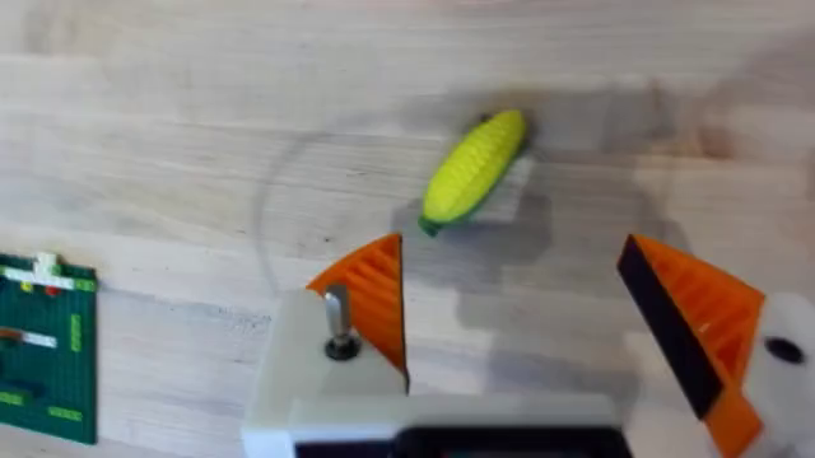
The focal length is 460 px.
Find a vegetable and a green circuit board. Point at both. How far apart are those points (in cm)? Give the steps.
Vegetable: at (474, 168), depth ≈ 27.6 cm
Green circuit board: at (45, 344), depth ≈ 39.5 cm
Offset across the image ≈ 37.3 cm
Depth offset = 39.5 - 27.6 = 11.9 cm
Total distance = √(offset across the image² + depth offset²) = √(37.3² + 11.9²) = 39.2 cm
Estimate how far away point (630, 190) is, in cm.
28.7
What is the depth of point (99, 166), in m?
0.366
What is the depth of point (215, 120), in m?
0.340
